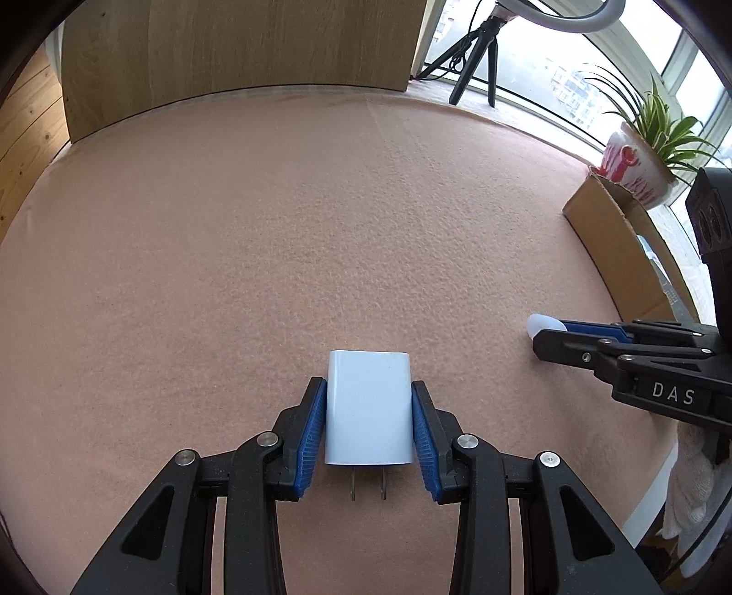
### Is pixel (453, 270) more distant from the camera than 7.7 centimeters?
Yes.

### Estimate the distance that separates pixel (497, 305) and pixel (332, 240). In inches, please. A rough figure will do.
4 inches.

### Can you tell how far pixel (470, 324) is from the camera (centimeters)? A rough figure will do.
16 centimeters.

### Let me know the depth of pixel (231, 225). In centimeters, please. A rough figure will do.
16 centimeters.

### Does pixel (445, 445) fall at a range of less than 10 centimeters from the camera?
Yes.

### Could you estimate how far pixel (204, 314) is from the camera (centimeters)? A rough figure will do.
13 centimeters.

